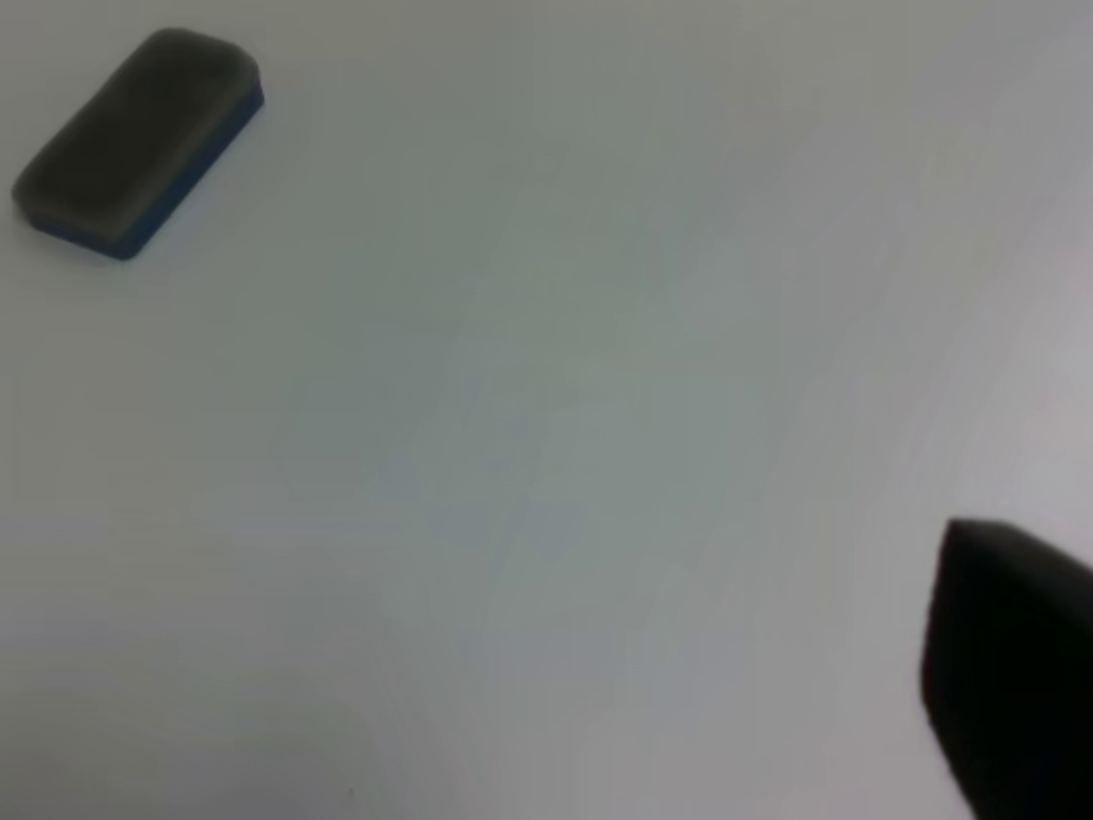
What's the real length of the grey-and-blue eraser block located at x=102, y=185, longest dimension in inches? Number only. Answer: 4.4
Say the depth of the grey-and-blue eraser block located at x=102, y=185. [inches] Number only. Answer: 19.0
